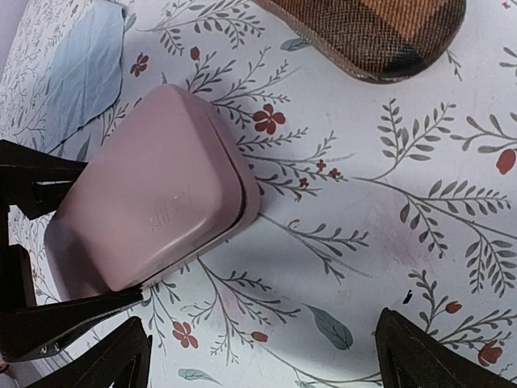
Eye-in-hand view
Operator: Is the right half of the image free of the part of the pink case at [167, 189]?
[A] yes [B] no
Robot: A
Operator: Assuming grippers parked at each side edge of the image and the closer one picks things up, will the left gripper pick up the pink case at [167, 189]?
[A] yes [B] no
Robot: A
